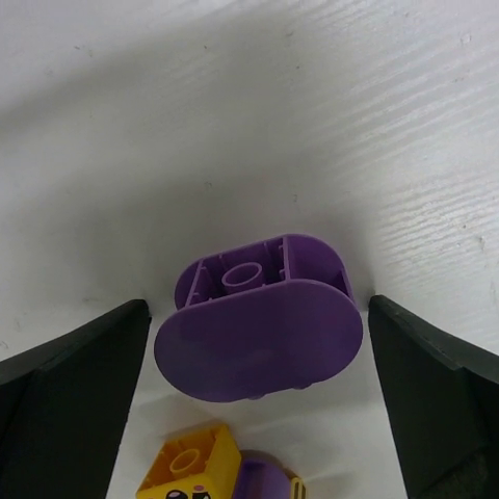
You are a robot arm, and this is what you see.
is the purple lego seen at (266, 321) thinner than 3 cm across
No.
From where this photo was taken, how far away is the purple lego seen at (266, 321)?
11.4 cm.
